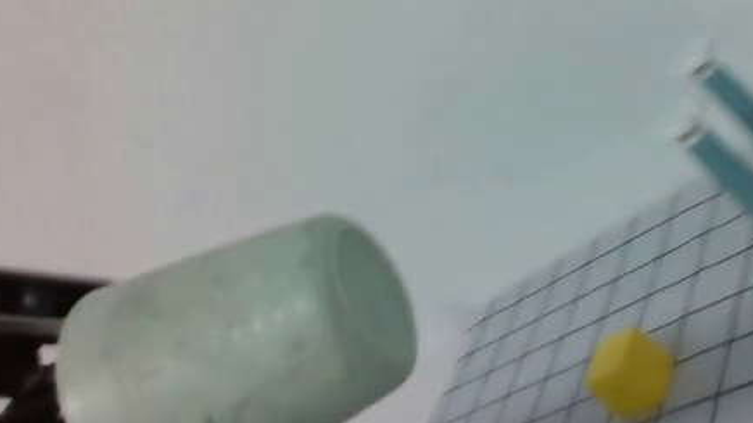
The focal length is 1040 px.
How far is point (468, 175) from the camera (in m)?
0.797
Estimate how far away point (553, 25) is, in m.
0.683
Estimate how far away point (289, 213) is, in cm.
90.3
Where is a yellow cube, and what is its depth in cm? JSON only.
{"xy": [634, 365], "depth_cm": 56.7}
